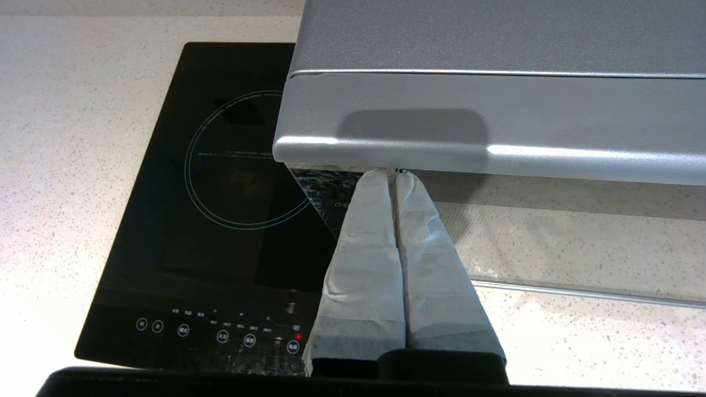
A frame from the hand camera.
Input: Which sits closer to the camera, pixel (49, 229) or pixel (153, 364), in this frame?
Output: pixel (153, 364)
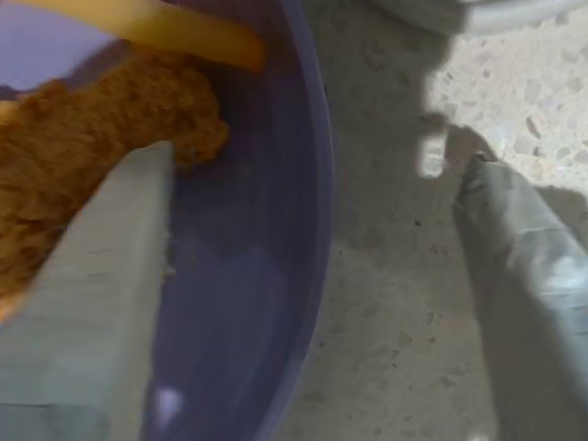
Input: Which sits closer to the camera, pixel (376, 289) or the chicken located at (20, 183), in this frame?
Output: chicken located at (20, 183)
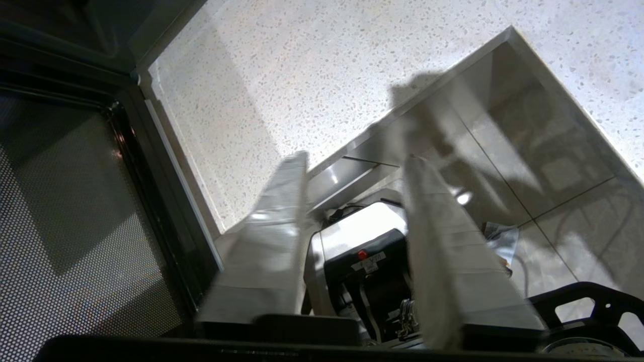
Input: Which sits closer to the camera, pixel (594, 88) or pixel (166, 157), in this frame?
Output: pixel (594, 88)
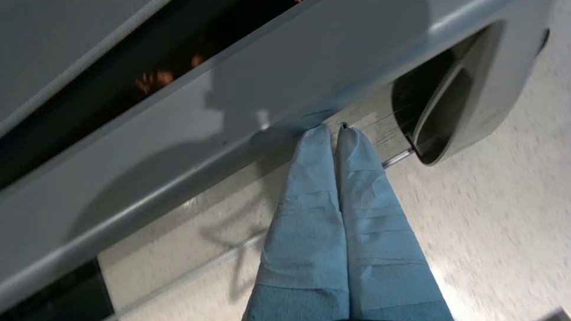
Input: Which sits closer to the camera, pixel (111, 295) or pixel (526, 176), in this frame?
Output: pixel (526, 176)
